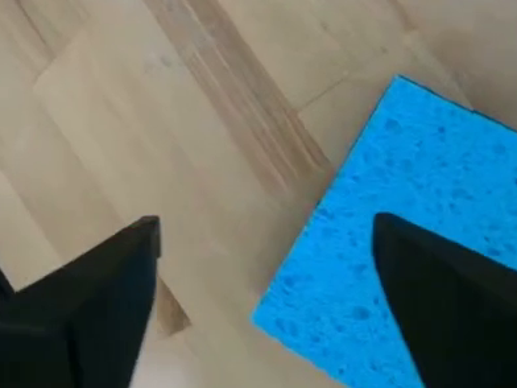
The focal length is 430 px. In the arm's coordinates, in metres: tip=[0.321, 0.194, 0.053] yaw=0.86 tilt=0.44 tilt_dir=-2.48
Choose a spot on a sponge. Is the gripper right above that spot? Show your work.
Sponge: pixel (441, 168)
Going straight down, the gripper lands at: (313, 172)
Gap right in the image ≈ 0.041 m
Gap up in the image ≈ 0.011 m
Image right, in the arm's axes = (cos(yaw), sin(yaw)) = (cos(0.86), sin(0.86)) = (0.652, 0.758)
Image up, in the arm's axes = (-sin(yaw), cos(yaw)) = (-0.758, 0.652)
Move = gap right * image right + gap up * image up = 0.041 * (0.652, 0.758) + 0.011 * (-0.758, 0.652) = (0.018, 0.038) m
New position = tip + move = (0.321, 0.194) + (0.018, 0.038) = (0.339, 0.232) m
Length of the move = sqrt(0.018^2 + 0.038^2) = 0.042 m
Lined up (within 0.02 m)? 0.042 >= 0.02, so no
